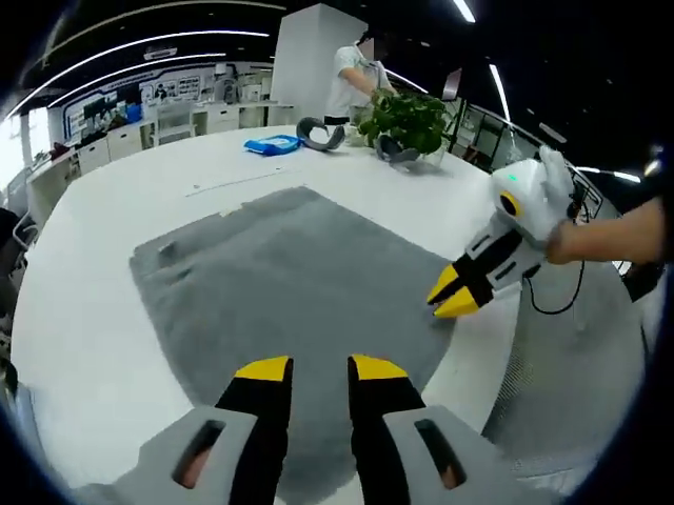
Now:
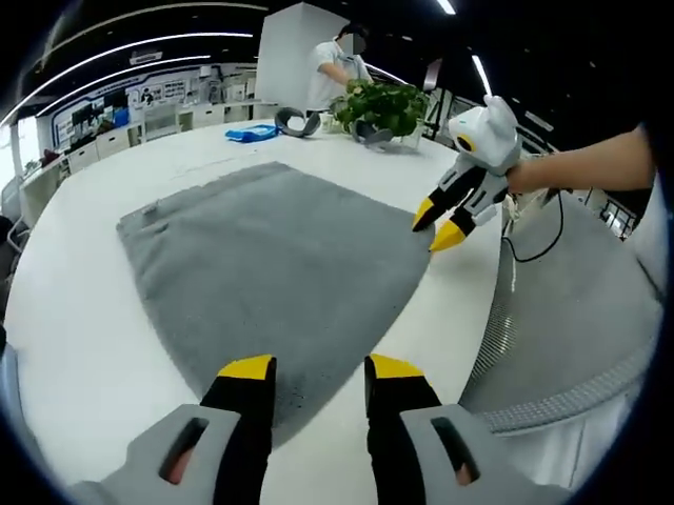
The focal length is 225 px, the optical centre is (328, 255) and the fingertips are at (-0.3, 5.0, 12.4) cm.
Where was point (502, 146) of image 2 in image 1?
[553, 215]
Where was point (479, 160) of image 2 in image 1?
[522, 227]
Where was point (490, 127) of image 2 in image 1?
[543, 190]
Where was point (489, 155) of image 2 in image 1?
[535, 224]
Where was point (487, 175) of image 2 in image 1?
[522, 242]
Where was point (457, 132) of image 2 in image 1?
[503, 188]
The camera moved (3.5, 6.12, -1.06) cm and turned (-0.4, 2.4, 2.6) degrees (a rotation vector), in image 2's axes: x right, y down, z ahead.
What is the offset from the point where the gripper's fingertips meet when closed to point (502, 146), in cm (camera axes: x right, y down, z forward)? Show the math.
Same point in image 1: (553, 215)
Lens distortion: too large to triangulate
Depth by eye ~ 16.0 cm
Right of the camera ~ 18.4 cm
Down from the camera ~ -11.5 cm
From the fingertips = (right, down, depth) - fingertips = (18.4, -11.5, 16.0) - (-0.3, 5.0, 12.4) = (18.7, -16.5, 3.6) cm
Would closing now pinch that exact spot? no
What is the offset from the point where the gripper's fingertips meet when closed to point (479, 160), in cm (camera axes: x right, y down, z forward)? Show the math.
Same point in image 1: (522, 227)
Lens distortion: too large to triangulate
Depth by eye ~ 20.0 cm
Right of the camera ~ 17.7 cm
Down from the camera ~ -11.2 cm
From the fingertips = (right, down, depth) - fingertips = (17.7, -11.2, 20.0) - (-0.3, 5.0, 12.4) = (18.0, -16.2, 7.6) cm
Would closing now pinch that exact spot? no
